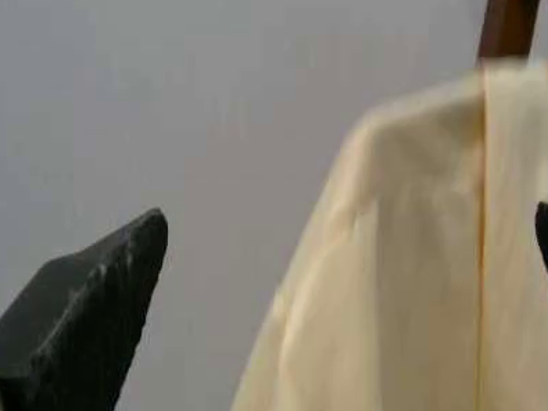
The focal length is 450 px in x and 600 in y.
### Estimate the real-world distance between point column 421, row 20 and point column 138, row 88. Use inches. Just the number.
14.7

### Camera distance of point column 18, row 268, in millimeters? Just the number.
613

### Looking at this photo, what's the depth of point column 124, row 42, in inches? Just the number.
23.4

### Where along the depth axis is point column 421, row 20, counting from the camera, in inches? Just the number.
23.4

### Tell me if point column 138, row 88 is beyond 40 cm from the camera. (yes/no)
Yes

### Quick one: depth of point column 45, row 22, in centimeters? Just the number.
59.8

